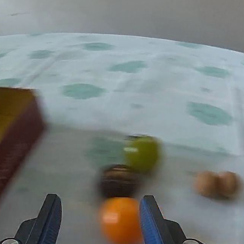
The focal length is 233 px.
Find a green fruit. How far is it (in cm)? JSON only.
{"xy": [141, 153], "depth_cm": 20.8}
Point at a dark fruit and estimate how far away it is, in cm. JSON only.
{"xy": [119, 181], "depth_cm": 19.7}
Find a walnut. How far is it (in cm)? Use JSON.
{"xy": [213, 184], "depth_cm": 18.5}
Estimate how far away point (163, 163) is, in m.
0.229
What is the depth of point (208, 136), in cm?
25.0
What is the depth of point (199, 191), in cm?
18.9
